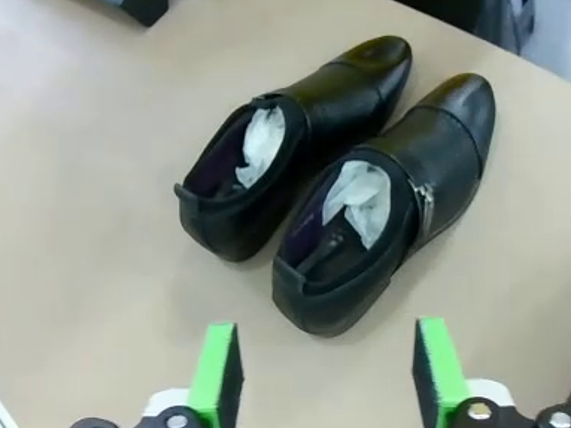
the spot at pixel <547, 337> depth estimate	15.1 in
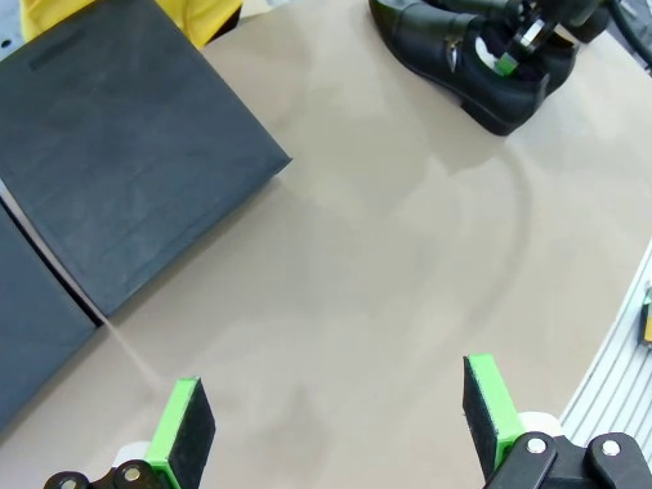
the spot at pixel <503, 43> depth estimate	20.2 in
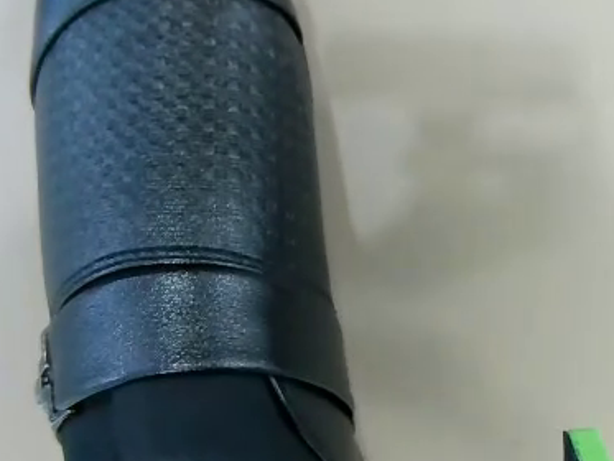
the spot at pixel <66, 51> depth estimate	5.9 in
